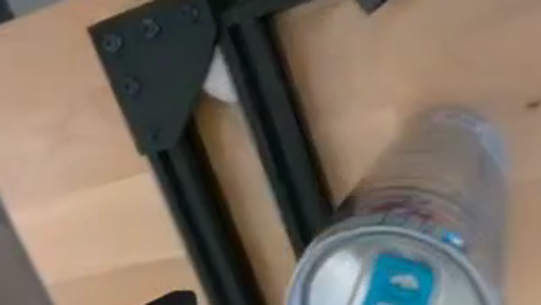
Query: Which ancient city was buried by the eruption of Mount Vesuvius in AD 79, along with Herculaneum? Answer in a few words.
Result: Pompeii
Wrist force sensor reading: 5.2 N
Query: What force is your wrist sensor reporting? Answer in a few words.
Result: 5.2 N
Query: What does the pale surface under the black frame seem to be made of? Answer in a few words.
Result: Light-coloured wood
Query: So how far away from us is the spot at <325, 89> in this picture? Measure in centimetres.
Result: Close to 26.4cm.
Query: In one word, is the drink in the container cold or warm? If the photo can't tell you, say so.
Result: Unknown
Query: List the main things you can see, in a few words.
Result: A can, black metal bars, a bolted bracket, a wooden surface
